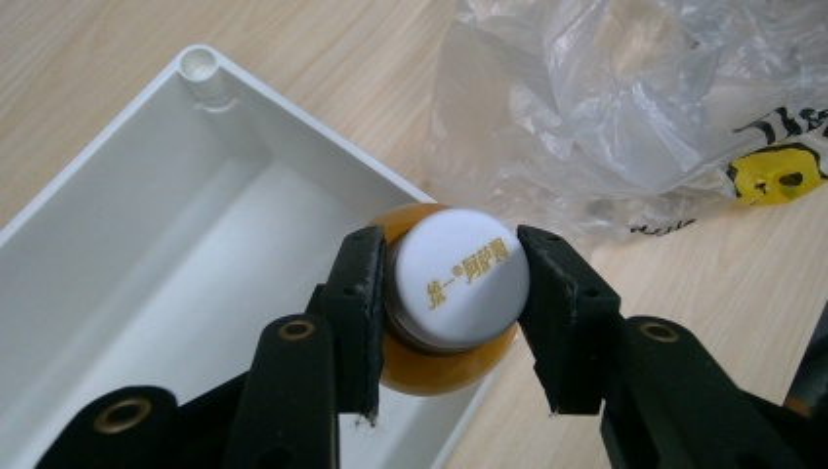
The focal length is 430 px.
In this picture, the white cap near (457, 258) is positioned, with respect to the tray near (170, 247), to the right.
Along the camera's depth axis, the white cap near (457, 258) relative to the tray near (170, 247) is closer.
